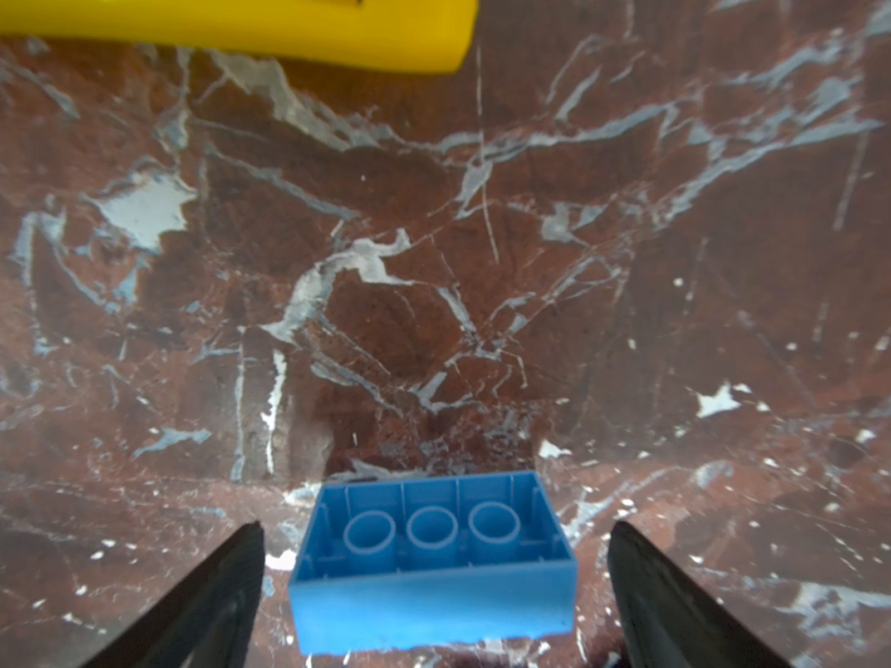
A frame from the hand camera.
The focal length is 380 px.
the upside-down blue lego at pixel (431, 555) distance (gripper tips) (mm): 9
